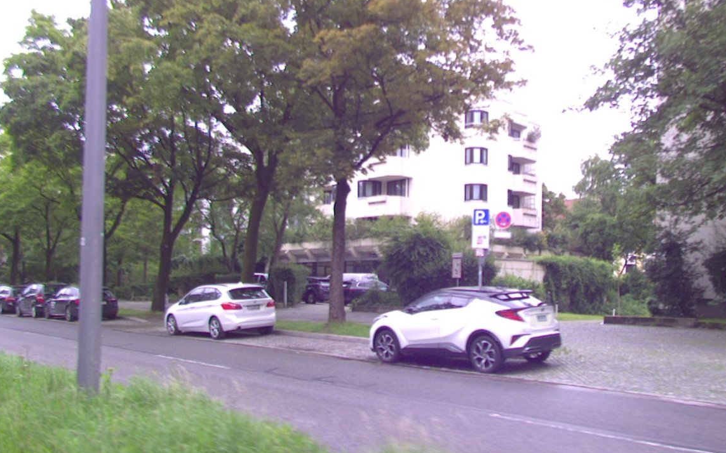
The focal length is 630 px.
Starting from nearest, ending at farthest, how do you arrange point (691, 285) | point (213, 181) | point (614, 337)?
point (614, 337), point (691, 285), point (213, 181)

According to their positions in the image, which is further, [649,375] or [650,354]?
[650,354]

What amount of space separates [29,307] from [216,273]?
11.1 m

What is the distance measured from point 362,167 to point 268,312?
4991mm

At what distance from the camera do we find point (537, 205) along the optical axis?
2229 inches

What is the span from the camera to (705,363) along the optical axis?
11.1 metres

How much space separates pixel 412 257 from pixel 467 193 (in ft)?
77.3

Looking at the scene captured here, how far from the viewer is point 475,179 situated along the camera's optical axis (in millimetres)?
48947

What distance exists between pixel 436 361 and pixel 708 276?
47.2 feet

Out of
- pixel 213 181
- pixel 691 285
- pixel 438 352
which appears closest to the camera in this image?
pixel 438 352

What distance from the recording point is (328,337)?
1788 centimetres

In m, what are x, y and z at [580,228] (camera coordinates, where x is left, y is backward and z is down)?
(-19.23, -54.11, 0.08)

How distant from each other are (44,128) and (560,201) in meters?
61.6

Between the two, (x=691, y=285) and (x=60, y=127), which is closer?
(x=691, y=285)

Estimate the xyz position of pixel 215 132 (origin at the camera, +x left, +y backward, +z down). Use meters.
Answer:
(7.45, -34.52, -4.65)

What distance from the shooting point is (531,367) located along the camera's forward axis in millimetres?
11590

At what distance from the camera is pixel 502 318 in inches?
433

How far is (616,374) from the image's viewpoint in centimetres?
1033

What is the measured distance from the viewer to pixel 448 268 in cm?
2651

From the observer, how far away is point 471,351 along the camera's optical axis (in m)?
11.4

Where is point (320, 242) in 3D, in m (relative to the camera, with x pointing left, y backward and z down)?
(2.94, -46.98, 1.15)

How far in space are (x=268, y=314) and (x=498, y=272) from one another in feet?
36.9

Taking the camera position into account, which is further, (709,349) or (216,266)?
(216,266)
